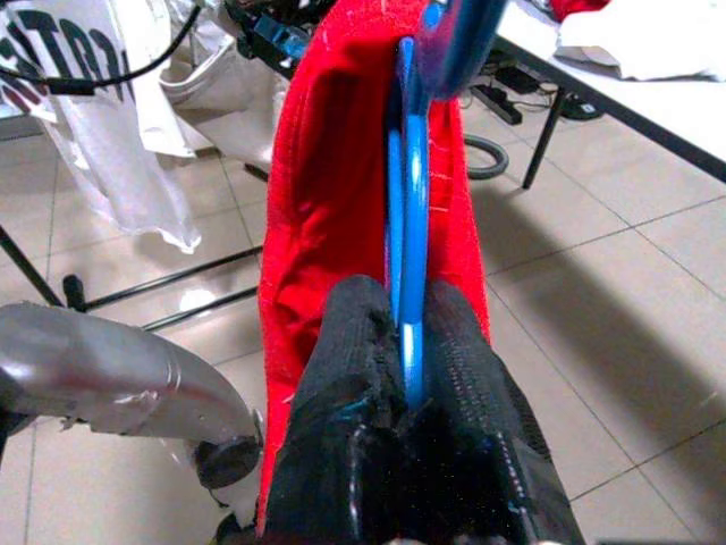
Seen from the camera, of the spot at pixel x=91, y=157 and the spot at pixel x=467, y=290 the further one is the spot at pixel x=91, y=157.
The range from the camera to the spot at pixel x=554, y=368 is 106.2 centimetres.
In the comparison between the spot at pixel x=371, y=31 and the spot at pixel x=611, y=32, the closer to the camera is the spot at pixel x=371, y=31.
Looking through the camera, the spot at pixel x=39, y=333 is about 34.4 centimetres away.
Measured from the camera, the spot at pixel x=25, y=418 is 35.1 centimetres away.
